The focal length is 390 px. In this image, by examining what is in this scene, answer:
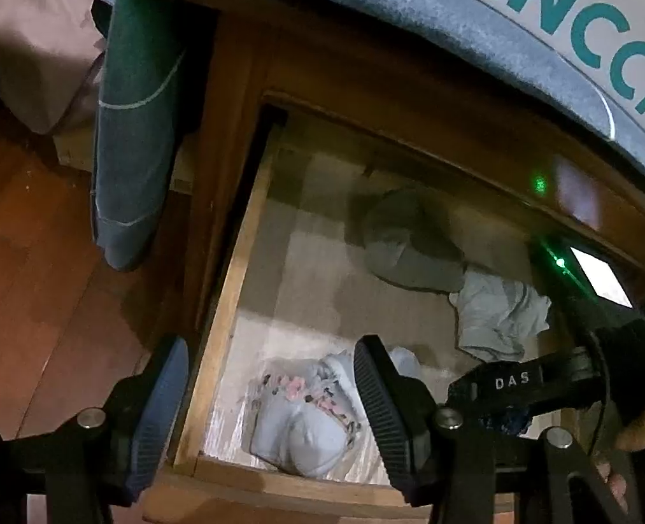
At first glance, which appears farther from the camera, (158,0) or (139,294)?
(139,294)

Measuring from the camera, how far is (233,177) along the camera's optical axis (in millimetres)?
243

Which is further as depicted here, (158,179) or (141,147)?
(158,179)

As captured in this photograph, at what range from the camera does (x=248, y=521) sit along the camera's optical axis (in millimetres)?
109

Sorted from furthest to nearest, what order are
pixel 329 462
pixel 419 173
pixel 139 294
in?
pixel 139 294
pixel 419 173
pixel 329 462

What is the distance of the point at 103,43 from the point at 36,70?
0.388 ft

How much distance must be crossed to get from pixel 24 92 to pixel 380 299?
57.9 cm

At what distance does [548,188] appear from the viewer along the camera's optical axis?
0.206 metres

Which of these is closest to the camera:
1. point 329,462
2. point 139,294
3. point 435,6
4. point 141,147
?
point 435,6

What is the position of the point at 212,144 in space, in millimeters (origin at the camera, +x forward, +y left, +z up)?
(215, 63, 69)

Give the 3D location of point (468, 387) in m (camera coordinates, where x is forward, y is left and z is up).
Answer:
(0.267, -0.110, -0.093)

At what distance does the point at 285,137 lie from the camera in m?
0.339

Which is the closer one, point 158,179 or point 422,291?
point 158,179

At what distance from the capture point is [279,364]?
26.3cm

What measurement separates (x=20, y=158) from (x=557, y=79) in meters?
0.733

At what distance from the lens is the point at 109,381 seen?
17.01 inches

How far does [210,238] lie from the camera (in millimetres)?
297

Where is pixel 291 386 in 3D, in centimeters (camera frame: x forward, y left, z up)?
(23.5, 1.8, -7.8)

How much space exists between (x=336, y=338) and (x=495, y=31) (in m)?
0.229

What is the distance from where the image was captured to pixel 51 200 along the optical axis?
505 millimetres

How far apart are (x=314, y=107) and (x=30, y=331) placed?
48.0cm

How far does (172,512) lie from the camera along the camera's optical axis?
0.334ft

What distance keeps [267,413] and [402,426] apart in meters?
0.168
